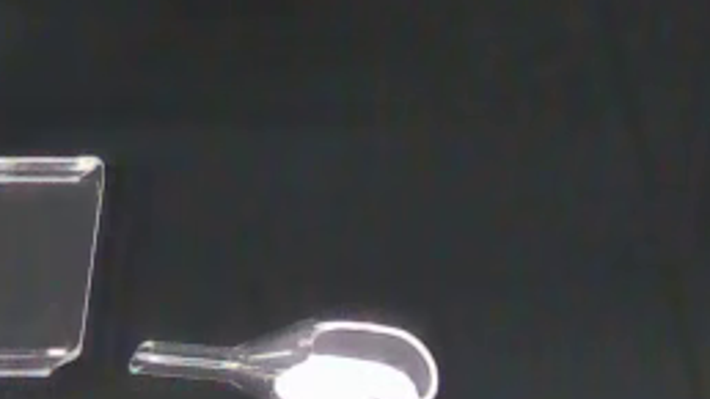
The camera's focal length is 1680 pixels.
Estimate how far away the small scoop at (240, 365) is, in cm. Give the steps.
Actual size ≈ 10.8 cm
Endpoints: (133, 356), (438, 383)
Size in pixels = √((438 - 133)² + (383 - 356)²) = 306 px
Depth = focal length · actual size / size in pixels = 1680 · 10.8 / 306 = 59.3 cm
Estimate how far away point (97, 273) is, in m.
0.63
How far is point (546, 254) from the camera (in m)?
0.63
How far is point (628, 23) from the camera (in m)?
0.73
